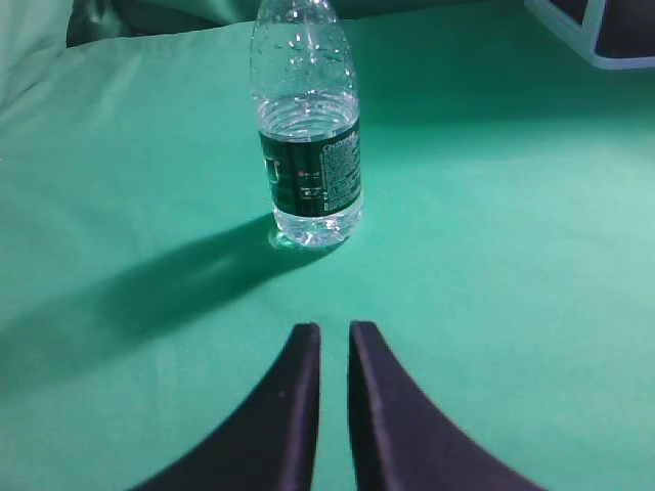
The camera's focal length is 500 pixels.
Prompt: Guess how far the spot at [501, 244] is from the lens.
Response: roughly 0.326 m

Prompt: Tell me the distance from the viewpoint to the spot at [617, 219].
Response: roughly 0.336 m

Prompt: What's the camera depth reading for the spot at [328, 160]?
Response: roughly 0.285 m

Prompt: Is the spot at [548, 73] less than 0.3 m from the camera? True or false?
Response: false

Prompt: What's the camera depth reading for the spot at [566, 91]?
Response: roughly 0.484 m

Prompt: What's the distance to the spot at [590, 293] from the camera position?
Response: roughly 0.289 m

